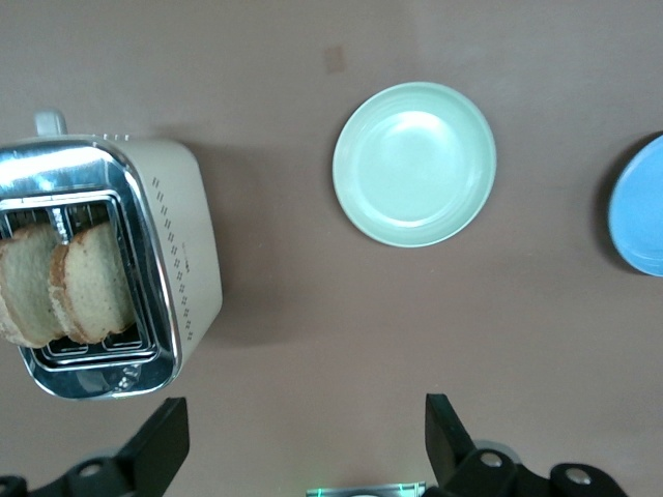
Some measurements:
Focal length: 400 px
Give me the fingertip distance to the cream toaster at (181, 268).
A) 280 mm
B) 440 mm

A)

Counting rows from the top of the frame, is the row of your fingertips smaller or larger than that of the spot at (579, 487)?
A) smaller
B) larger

A)

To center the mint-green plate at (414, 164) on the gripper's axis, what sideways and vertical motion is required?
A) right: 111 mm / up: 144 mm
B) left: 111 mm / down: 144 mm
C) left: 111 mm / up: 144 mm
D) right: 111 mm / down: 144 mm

A)

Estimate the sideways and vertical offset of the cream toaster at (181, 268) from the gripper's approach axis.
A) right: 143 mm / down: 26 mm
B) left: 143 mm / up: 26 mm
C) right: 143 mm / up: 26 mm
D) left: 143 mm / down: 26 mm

B)

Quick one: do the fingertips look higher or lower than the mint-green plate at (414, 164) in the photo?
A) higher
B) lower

B)

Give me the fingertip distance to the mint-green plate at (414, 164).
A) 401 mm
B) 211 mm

A)

